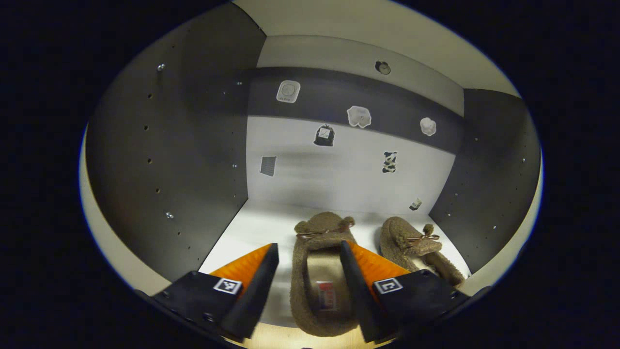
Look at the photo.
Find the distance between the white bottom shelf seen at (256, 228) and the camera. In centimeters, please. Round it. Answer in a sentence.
In camera coordinates, the white bottom shelf seen at (256, 228) has a depth of 28cm.
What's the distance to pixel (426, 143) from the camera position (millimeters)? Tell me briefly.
From the viewpoint of this photo, pixel (426, 143) is 258mm away.
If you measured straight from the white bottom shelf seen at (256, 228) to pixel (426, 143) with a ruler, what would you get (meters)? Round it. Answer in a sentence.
The direct distance between the white bottom shelf seen at (256, 228) and pixel (426, 143) works out to 0.41m.
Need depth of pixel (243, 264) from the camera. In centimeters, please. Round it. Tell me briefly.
Pixel (243, 264) sits 9cm from the camera.
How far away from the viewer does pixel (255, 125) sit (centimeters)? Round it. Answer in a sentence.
From where the picture was taken, pixel (255, 125) is about 27cm away.
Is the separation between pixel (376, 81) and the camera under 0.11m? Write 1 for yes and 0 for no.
0
